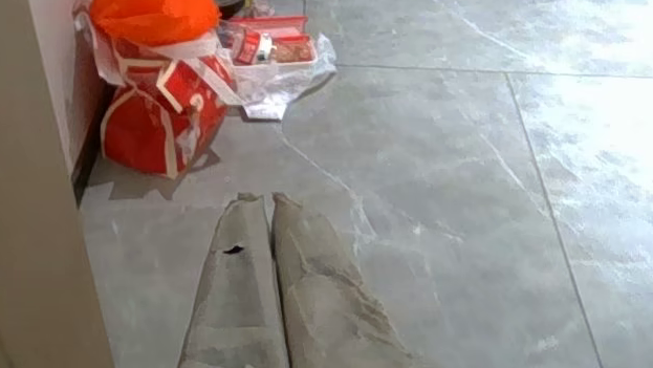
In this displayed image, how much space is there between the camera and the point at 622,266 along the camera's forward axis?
3.568 ft

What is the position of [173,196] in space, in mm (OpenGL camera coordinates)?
(-254, -21, -1114)

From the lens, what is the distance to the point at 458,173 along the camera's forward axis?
4.011ft

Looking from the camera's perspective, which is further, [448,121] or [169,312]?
[448,121]

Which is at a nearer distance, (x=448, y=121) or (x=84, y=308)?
(x=84, y=308)

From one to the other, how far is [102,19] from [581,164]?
83.3cm

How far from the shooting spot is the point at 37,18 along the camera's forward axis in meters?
0.904

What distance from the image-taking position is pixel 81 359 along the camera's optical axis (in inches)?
21.71

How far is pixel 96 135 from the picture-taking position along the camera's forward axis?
119.9cm

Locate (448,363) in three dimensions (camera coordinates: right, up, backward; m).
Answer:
(0.157, -0.238, -0.922)

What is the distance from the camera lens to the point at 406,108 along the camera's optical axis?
1.357 meters

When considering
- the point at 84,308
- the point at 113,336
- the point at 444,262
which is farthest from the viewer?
the point at 444,262

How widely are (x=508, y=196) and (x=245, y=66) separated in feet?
1.714

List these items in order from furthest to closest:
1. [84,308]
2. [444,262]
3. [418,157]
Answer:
[418,157] → [444,262] → [84,308]

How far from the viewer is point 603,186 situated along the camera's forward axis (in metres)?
1.230

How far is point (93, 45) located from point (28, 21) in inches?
24.15

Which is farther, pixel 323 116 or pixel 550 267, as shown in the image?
pixel 323 116

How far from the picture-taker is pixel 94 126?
1186 millimetres

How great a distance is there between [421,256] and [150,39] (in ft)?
1.698

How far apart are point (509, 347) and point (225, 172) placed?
527mm

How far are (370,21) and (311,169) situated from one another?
0.537m

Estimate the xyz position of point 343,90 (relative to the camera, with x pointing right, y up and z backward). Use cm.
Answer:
(2.6, 17.9, -138.6)

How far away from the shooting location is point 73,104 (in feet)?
3.500
